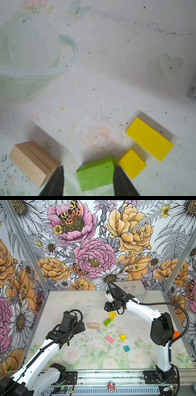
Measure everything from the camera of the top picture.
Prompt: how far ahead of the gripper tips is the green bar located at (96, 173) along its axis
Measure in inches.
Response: About 2.5 inches

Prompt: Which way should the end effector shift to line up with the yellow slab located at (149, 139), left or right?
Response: Right

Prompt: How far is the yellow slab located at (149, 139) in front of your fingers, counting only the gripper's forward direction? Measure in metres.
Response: About 0.082 metres

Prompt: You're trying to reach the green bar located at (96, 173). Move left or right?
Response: Right

